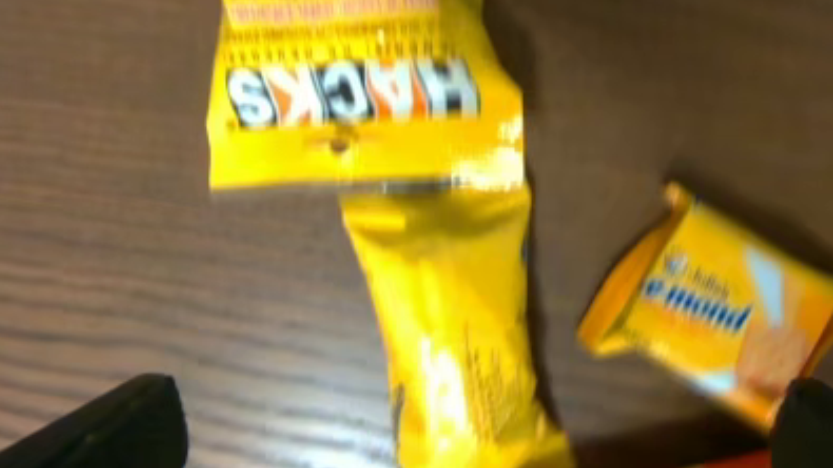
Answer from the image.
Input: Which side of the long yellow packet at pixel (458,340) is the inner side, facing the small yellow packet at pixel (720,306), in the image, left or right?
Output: right
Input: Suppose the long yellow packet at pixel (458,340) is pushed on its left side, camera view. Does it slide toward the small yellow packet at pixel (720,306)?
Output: yes
